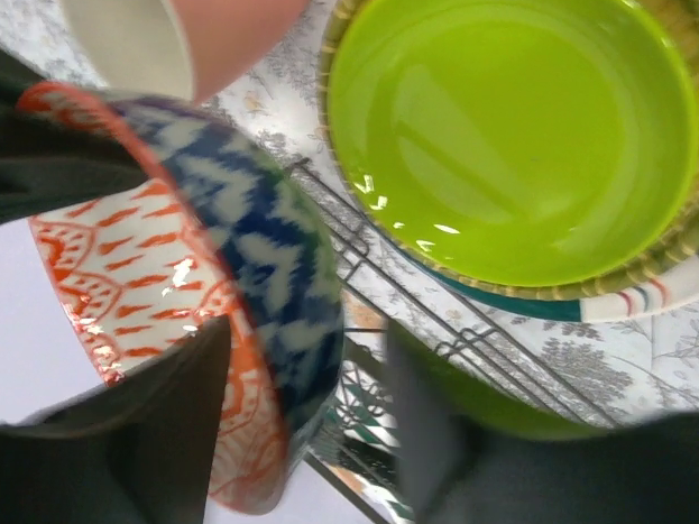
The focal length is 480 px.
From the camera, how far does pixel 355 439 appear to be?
25.69 inches

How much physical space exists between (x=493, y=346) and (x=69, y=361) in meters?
0.538

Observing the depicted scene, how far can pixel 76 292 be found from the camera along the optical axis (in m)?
0.161

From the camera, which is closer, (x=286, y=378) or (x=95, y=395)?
(x=95, y=395)

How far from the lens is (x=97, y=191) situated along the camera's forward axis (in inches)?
5.47

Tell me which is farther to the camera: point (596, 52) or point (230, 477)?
point (596, 52)

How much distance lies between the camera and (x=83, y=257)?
0.158 m

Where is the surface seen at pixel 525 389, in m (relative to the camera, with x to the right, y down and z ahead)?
(0.134, 0.098, 0.379)

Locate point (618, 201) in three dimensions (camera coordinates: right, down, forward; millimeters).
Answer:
(107, -24, 201)

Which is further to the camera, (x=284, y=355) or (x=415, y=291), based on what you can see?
(x=415, y=291)

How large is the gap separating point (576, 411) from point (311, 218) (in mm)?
324

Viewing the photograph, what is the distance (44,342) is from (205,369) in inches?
24.22

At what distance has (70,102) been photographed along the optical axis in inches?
4.32

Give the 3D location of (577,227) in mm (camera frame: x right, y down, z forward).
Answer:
(99, -15, 218)

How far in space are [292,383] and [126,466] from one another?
1.86 inches

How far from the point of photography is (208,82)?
0.199 metres

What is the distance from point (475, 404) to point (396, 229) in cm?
19.0

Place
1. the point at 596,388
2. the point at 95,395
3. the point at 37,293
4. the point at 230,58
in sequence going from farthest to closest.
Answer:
the point at 37,293
the point at 596,388
the point at 230,58
the point at 95,395

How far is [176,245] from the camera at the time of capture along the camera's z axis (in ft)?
0.533

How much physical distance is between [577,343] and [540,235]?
0.121 metres

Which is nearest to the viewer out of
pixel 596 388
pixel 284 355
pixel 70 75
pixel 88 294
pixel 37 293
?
pixel 284 355

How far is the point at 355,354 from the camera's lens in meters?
0.496

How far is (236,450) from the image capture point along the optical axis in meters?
0.135
